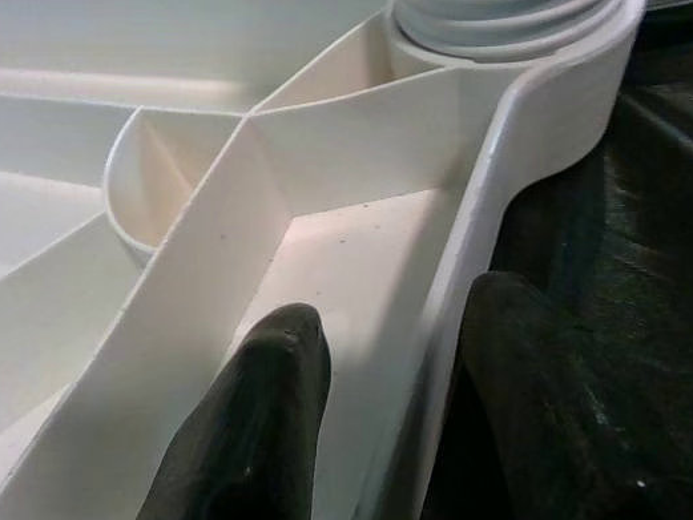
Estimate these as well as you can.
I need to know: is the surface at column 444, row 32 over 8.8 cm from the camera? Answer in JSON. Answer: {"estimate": true}
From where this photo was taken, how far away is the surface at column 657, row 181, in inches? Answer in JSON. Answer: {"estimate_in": 5.4}
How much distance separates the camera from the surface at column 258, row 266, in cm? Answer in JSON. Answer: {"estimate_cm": 14.8}
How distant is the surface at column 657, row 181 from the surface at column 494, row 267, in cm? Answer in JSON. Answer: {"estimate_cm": 4.8}
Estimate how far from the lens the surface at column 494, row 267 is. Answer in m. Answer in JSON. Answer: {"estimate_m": 0.136}
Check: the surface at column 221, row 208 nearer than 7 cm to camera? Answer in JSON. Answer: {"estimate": false}
